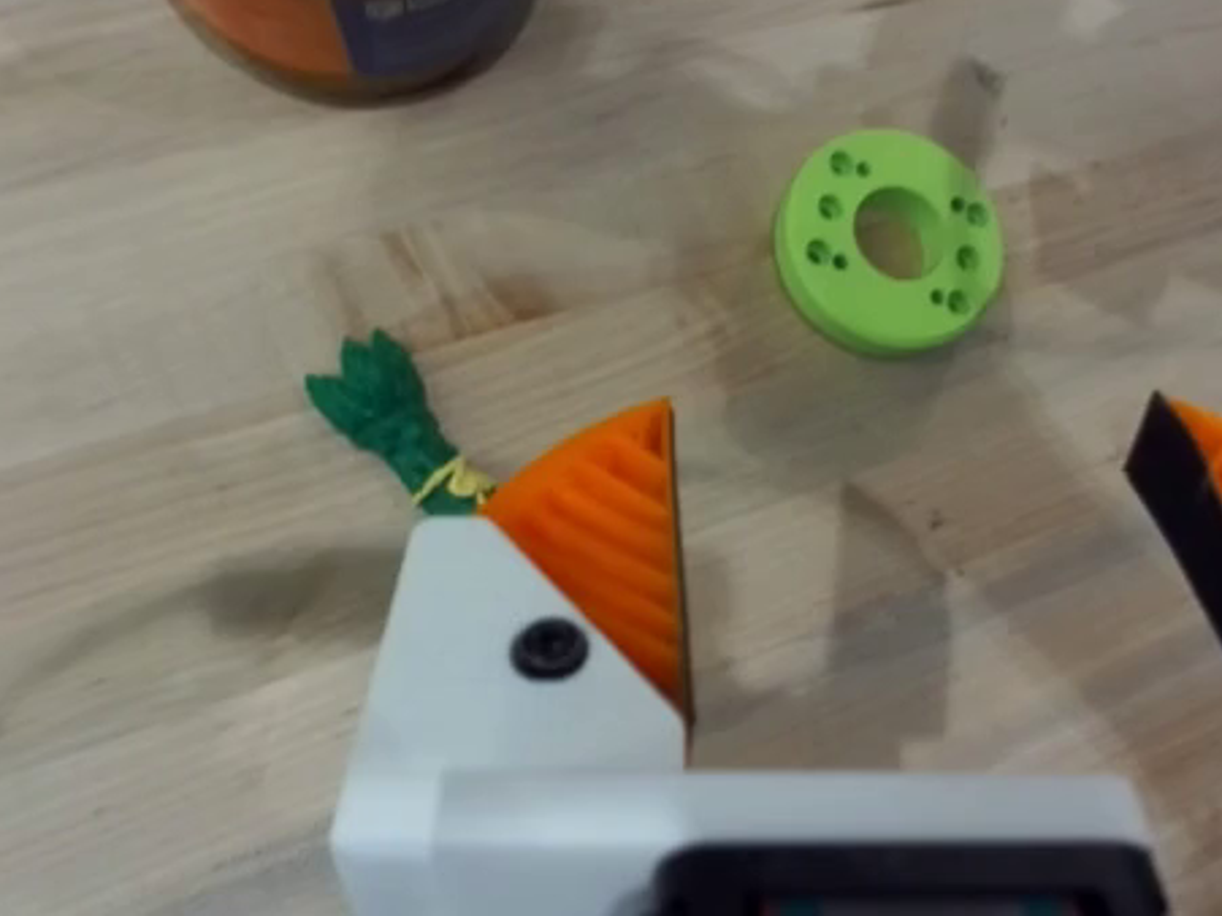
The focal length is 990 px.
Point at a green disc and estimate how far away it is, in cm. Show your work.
Location: (879, 169)
Edges: (776, 242), (1001, 242)
Apparent size = 1001 - 776 = 225 px
Physical size ≈ 9.1 cm
Depth = focal length × physical size / apparent size = 990 × 9.1 / 225 = 40.0 cm
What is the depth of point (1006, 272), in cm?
40.6
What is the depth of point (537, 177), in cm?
37.1
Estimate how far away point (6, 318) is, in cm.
31.9
